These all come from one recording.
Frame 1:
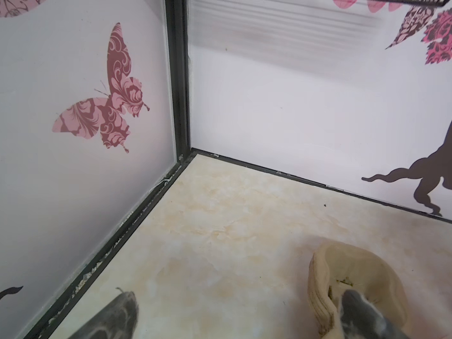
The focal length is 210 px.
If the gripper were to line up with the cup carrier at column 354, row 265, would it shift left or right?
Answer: Right
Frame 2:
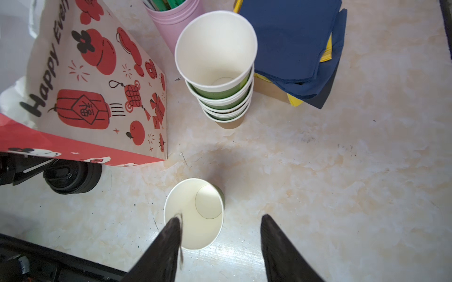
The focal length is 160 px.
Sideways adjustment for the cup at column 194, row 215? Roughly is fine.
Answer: 5 centimetres to the left
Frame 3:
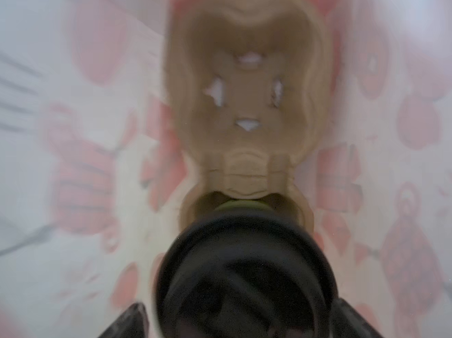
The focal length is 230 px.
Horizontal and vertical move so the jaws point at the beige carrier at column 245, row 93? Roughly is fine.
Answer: 1 centimetre to the right and 7 centimetres up
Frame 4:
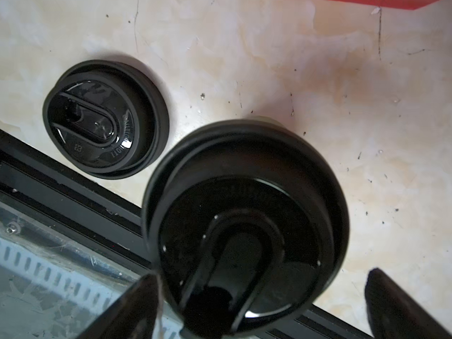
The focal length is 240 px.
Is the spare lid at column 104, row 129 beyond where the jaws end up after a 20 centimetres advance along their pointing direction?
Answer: No
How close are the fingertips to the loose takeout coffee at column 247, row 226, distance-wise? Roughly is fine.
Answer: Approximately 3 centimetres
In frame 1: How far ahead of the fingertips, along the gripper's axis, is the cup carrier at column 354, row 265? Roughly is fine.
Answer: Approximately 15 centimetres
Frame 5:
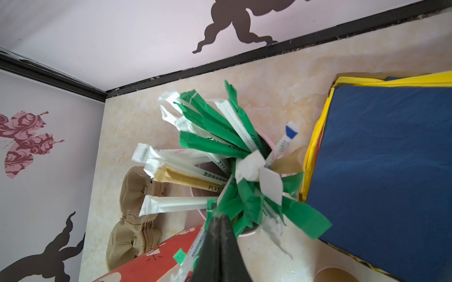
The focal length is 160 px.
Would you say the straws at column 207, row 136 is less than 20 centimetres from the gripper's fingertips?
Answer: Yes
